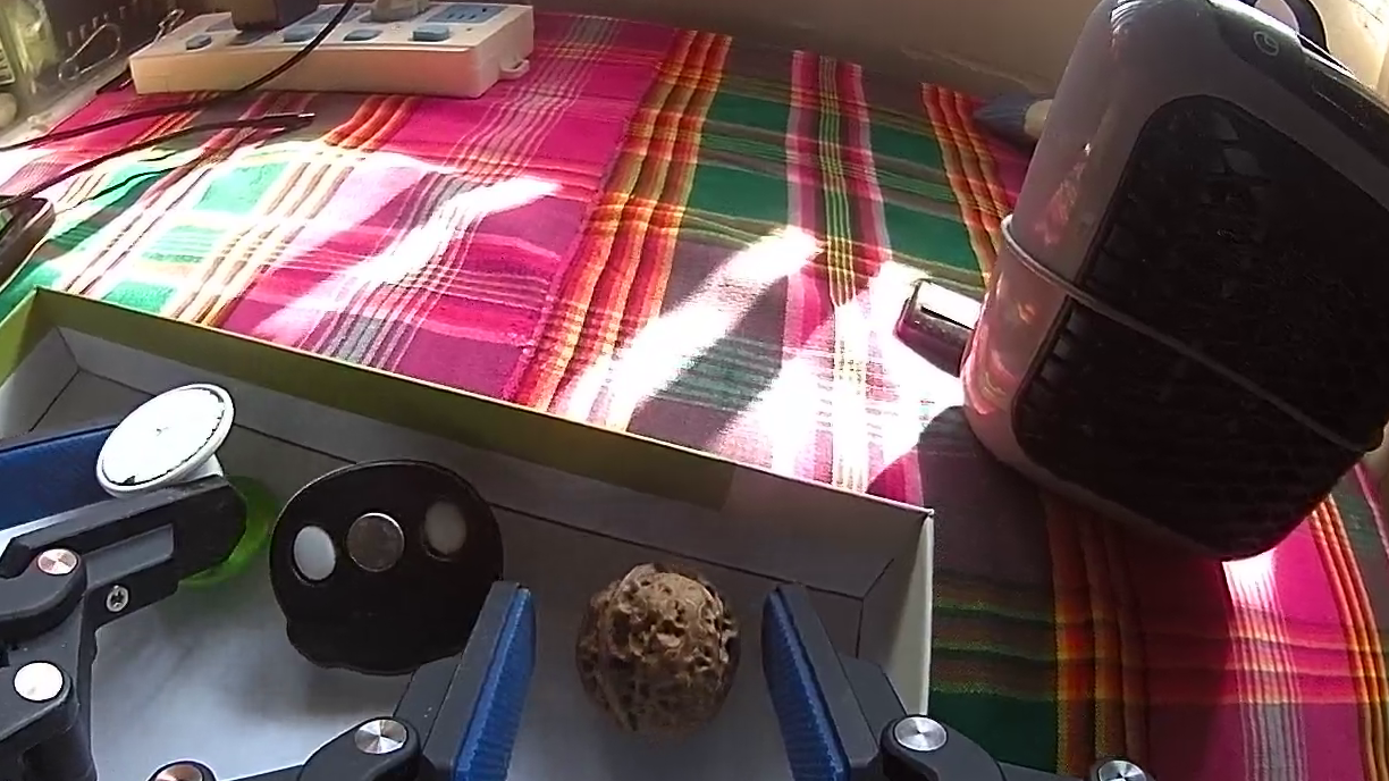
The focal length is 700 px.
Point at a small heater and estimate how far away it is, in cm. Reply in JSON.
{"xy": [1229, 271], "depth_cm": 9.9}
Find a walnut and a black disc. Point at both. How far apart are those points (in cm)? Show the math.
Walnut: pixel (656, 640), depth ~ 10.8 cm
Black disc: pixel (385, 559), depth ~ 11.7 cm
Offset across the image ~ 4.9 cm
Depth offset = 11.7 - 10.8 = 0.9 cm
Distance = sqrt(offset across the image**2 + depth offset**2) = sqrt(4.9**2 + 0.9**2) = 5.0 cm
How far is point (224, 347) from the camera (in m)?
0.137
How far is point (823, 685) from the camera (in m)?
0.087
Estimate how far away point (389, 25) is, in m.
0.294
